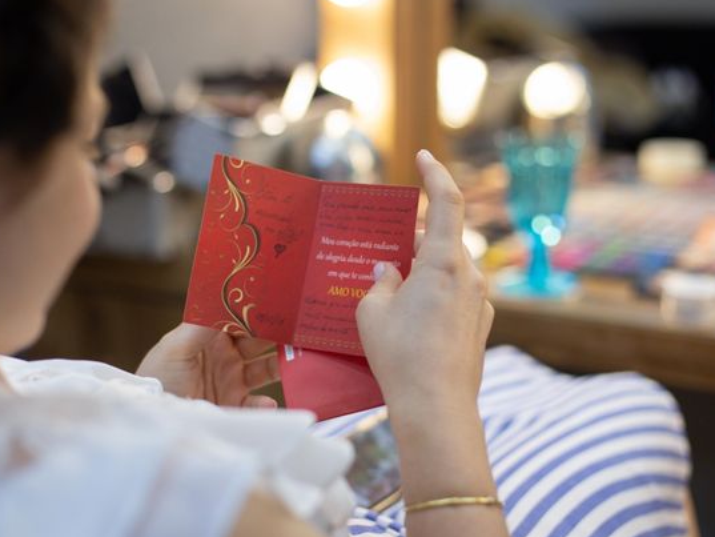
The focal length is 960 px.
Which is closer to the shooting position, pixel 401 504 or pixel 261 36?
pixel 401 504

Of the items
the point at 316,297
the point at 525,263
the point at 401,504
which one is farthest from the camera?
the point at 525,263

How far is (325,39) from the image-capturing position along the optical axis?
6.97 ft

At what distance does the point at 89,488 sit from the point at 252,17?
9.34 feet

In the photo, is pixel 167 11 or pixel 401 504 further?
pixel 167 11

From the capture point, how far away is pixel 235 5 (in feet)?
9.98

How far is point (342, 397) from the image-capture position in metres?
0.79

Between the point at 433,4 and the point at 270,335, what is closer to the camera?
the point at 270,335

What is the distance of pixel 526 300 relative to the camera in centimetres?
151

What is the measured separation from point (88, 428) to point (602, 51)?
404 cm

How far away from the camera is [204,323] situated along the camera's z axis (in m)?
0.82

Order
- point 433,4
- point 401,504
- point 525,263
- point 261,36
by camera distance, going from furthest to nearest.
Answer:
point 261,36 > point 433,4 > point 525,263 > point 401,504

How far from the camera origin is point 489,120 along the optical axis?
2452 mm

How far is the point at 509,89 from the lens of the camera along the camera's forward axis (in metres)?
2.48

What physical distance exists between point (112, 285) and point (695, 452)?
1103mm

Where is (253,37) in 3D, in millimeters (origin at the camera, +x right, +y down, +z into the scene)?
(-346, -768, 3179)

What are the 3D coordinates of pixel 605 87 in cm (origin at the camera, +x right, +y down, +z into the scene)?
(98, -72, 380)

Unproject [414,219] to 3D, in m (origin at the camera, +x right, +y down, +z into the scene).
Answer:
(0.05, -0.04, 0.78)

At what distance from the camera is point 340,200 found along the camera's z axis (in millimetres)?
798

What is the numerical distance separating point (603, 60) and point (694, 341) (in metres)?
2.89

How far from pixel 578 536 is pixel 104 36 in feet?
2.17

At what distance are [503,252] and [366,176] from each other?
307 millimetres

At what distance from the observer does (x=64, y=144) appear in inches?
19.9
